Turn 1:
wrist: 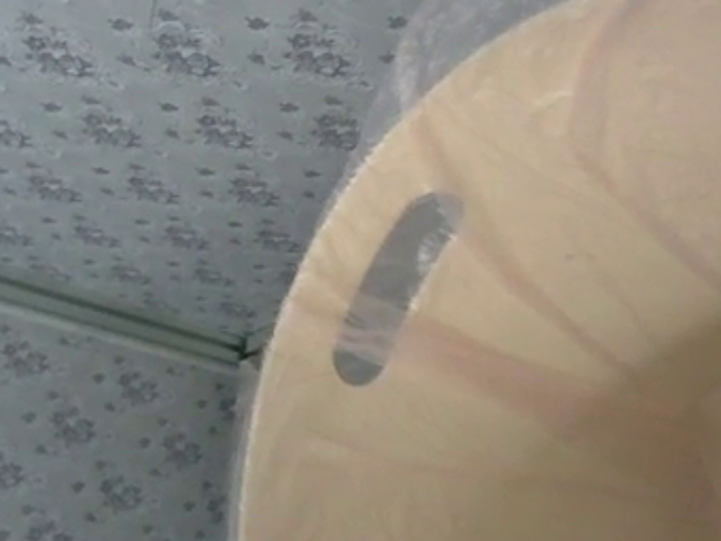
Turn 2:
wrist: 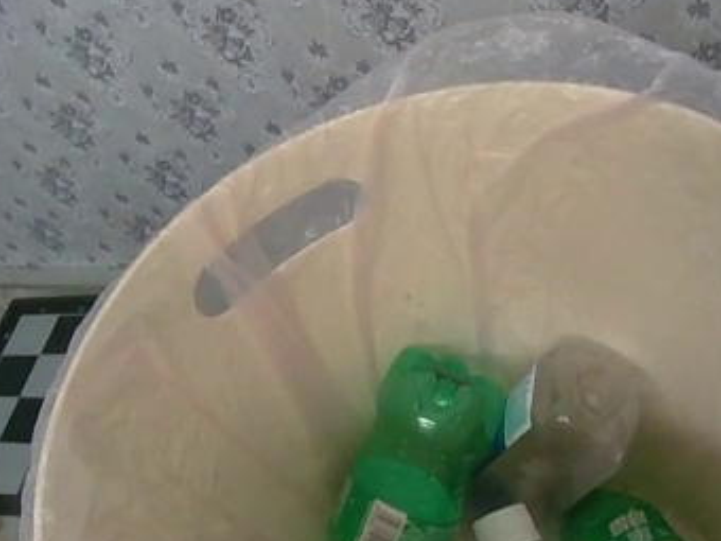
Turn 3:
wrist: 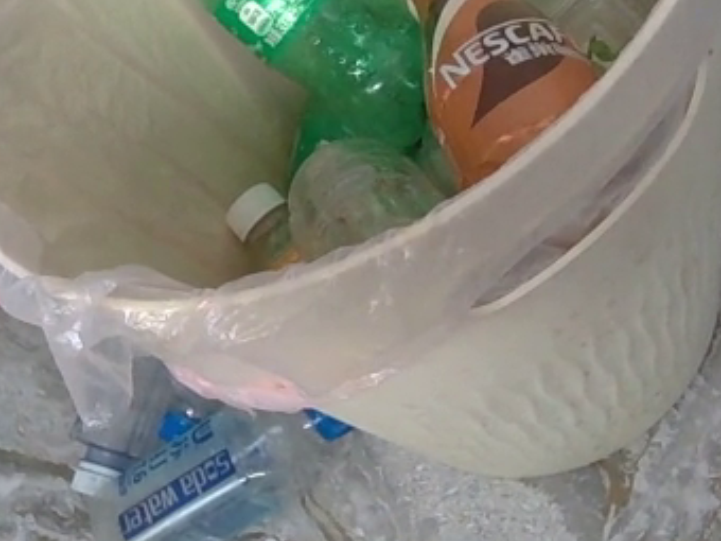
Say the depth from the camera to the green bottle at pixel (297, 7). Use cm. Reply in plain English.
Estimated at 32.5 centimeters.
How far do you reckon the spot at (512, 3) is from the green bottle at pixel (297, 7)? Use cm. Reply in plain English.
Approximately 8.9 centimeters.
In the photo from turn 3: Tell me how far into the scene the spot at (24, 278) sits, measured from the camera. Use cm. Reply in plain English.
That's 21.1 centimeters.
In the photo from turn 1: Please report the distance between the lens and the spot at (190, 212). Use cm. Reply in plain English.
73.1 centimeters.
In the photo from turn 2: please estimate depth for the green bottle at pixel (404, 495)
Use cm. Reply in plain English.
Around 40.1 centimeters.
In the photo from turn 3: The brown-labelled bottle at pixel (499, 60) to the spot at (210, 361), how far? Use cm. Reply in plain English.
Around 13.6 centimeters, point to point.
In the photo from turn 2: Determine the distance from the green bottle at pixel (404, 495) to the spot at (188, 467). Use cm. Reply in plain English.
I'd say 11.0 centimeters.
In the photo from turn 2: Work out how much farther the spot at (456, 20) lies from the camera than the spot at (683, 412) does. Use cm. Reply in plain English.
Looks like 9.3 centimeters.
